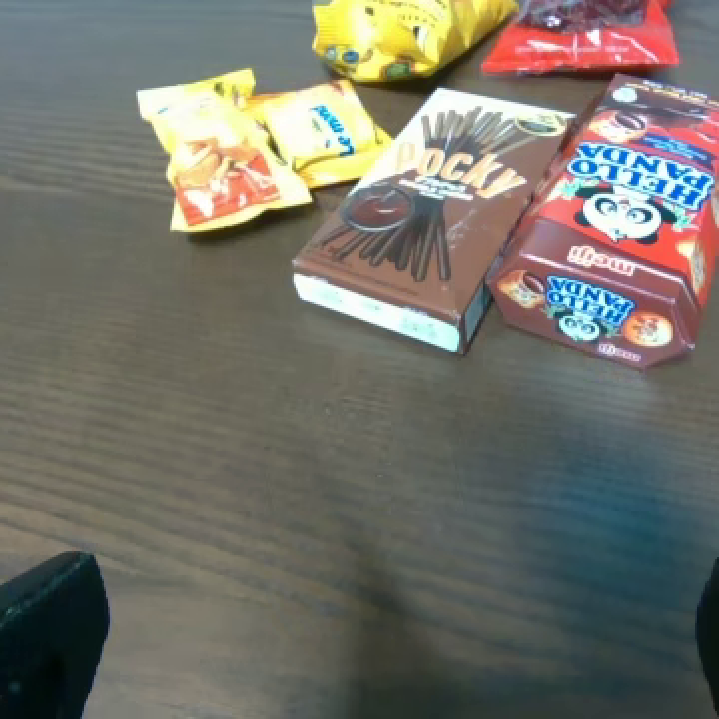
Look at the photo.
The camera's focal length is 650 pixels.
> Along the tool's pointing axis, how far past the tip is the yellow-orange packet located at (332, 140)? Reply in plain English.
The approach depth from the fingertips to the yellow-orange packet located at (332, 140) is about 266 mm.
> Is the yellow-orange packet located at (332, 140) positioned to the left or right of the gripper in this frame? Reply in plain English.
To reach the yellow-orange packet located at (332, 140), the hand has to go left.
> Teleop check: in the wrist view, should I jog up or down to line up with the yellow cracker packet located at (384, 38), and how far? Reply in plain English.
According to the wrist camera, the yellow cracker packet located at (384, 38) sits relative to the claw's center line at 74 mm up.
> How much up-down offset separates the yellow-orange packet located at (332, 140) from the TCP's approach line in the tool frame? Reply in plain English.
In the wrist view, the vertical jog that puts the tool tip in line with the yellow-orange packet located at (332, 140) is 28 mm up.
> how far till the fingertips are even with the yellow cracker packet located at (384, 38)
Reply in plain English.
Only counting the approach direction, the yellow cracker packet located at (384, 38) is forward of the fingertip plane by 326 mm.
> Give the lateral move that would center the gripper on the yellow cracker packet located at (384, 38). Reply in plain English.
The horizontal offset in the image from the tool tip to the yellow cracker packet located at (384, 38) is 6 mm left.
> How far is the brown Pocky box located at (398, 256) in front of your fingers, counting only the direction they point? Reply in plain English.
To be level with the brown Pocky box located at (398, 256), the gripper must still advance 185 mm.
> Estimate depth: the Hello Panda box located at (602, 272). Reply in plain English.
The estimated depth of the Hello Panda box located at (602, 272) from the camera is 235 mm.
